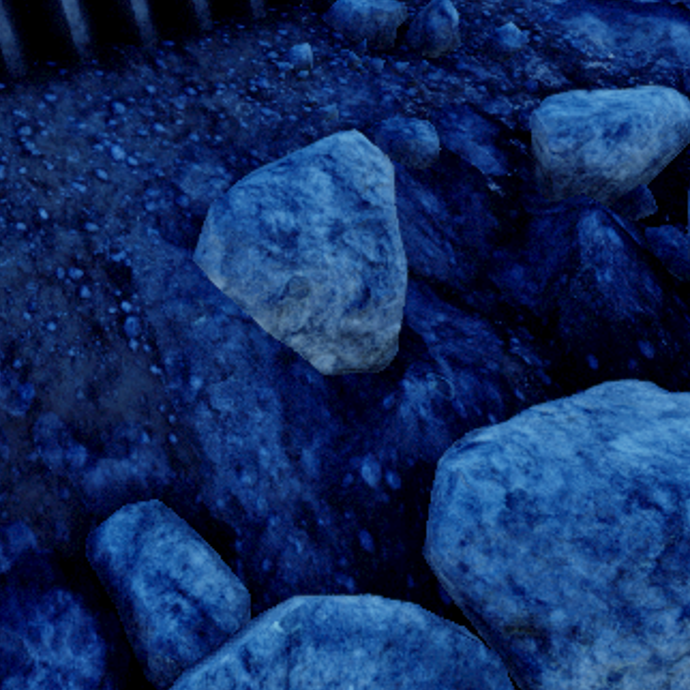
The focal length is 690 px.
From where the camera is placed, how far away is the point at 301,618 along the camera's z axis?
243cm

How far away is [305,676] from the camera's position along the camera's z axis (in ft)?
7.83

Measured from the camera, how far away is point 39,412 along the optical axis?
3116 millimetres

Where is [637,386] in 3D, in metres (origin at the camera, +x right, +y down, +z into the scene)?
(1.15, 0.13, 3.04)

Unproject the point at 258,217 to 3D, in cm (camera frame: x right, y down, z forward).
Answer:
(-37, -54, 281)

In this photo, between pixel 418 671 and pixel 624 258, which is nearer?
pixel 418 671

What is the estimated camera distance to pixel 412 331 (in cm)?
367

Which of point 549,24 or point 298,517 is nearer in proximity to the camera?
point 298,517

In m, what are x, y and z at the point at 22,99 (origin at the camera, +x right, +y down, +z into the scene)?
(-2.07, -1.57, 3.97)

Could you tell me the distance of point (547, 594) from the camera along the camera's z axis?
8.19ft

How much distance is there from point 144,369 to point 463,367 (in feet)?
5.10

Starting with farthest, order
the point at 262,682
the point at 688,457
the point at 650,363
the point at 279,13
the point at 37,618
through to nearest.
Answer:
the point at 279,13, the point at 650,363, the point at 37,618, the point at 688,457, the point at 262,682

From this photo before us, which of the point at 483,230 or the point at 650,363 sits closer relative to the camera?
the point at 650,363

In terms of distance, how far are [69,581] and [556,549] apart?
1.88 m

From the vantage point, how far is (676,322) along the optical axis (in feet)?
12.5

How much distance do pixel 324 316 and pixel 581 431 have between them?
102 cm

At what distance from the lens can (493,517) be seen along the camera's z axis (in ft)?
8.35

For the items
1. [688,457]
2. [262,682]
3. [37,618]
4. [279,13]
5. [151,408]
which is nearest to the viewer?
[262,682]

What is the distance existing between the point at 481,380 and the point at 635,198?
161 centimetres

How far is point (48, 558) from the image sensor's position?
115 inches

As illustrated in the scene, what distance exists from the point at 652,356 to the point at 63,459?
2.88 metres

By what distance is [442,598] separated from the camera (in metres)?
3.09

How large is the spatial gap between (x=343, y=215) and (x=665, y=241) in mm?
2035
